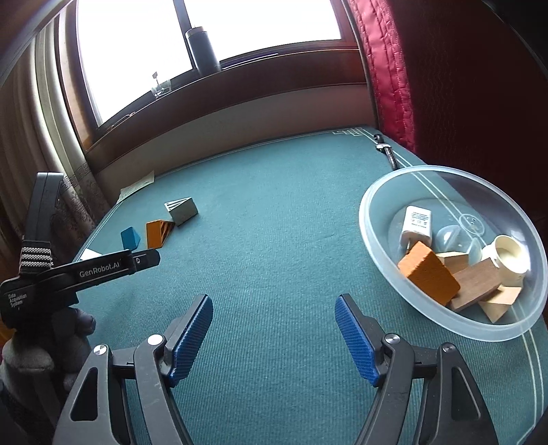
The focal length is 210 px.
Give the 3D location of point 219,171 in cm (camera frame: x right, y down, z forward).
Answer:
(-12.2, -15.0, 43.2)

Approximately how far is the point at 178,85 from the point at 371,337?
75.5 cm

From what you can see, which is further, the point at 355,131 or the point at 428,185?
the point at 355,131

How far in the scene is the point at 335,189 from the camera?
27.8 centimetres

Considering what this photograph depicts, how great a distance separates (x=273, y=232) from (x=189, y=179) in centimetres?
32.0

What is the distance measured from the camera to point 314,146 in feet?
1.38

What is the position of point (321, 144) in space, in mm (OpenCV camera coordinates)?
(99, -207, 416)

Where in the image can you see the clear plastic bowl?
[370,219]

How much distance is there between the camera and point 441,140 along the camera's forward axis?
0.28 metres

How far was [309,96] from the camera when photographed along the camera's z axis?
469 mm

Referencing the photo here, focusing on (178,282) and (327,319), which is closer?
(327,319)

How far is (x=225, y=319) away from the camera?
0.17 metres

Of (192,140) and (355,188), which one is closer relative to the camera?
(355,188)

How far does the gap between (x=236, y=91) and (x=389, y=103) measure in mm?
392

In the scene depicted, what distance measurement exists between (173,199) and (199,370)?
350mm

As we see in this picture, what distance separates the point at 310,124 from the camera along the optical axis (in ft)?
1.70

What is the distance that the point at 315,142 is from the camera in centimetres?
43.3

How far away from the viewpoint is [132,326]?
18.1 centimetres
